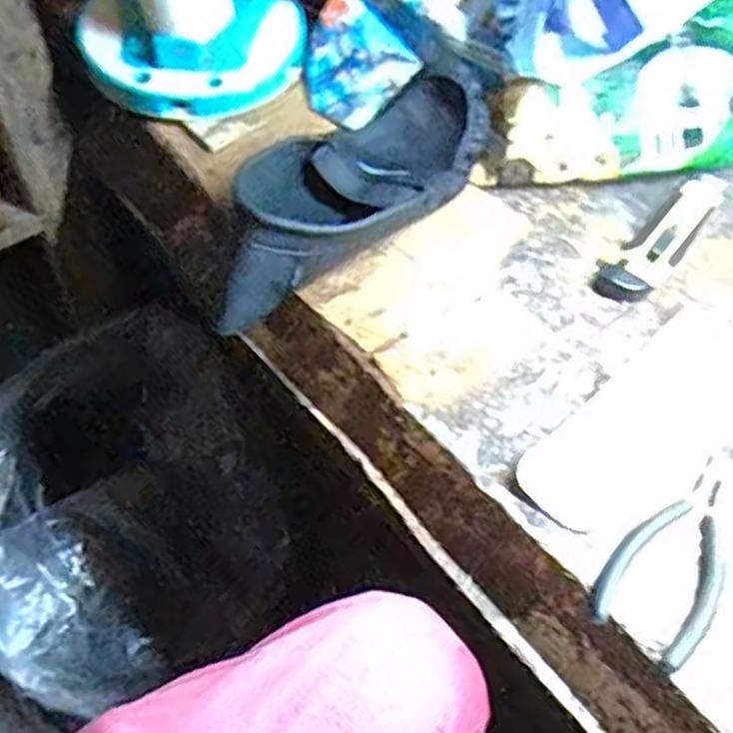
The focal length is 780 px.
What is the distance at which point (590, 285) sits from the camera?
1.837 feet

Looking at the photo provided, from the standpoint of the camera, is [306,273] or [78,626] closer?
[306,273]

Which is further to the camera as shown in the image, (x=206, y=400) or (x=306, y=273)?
(x=206, y=400)

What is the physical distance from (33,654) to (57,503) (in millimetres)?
155

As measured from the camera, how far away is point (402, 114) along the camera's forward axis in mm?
606

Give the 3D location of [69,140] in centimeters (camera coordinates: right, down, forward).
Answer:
(-26.2, -20.0, 69.1)

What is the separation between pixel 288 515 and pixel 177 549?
12.0cm

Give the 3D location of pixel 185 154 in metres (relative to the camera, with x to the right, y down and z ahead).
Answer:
(-0.142, -0.166, 0.612)

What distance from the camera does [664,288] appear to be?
55.9cm

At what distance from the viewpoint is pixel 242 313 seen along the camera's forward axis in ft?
1.65

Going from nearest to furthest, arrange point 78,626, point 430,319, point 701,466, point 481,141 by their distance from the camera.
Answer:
point 701,466, point 430,319, point 481,141, point 78,626

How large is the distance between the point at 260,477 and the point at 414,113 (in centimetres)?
41.3

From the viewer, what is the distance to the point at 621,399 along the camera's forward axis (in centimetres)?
48.6

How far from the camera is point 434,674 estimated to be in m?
0.44

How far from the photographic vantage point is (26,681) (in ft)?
2.53

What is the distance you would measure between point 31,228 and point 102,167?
9.3cm

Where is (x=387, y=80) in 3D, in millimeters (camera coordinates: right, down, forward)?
(17, -228, 624)

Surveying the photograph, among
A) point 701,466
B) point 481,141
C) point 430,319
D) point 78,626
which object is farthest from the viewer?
point 78,626

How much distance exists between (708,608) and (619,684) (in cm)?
6.7

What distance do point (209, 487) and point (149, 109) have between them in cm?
39.2

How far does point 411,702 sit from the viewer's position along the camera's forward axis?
1.422 ft

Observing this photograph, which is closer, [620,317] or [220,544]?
[620,317]

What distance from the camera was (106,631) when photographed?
31.13 inches
